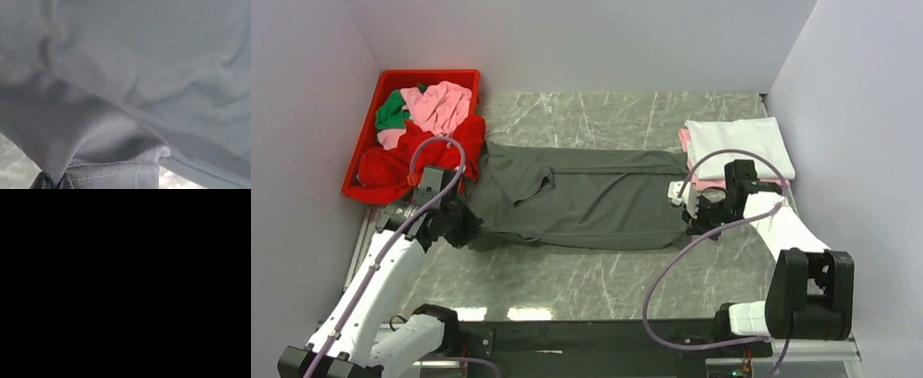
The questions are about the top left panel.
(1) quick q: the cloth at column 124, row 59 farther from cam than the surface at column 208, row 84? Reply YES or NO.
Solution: NO
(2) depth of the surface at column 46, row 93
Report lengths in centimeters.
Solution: I'd say 25.4 centimeters.
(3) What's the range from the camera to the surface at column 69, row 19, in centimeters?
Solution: Depth: 25.7 centimeters.
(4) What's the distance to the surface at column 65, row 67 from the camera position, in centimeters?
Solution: About 26.8 centimeters.
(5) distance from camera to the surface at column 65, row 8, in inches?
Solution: That's 10.0 inches.
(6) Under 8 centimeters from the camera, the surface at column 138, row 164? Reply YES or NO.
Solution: NO
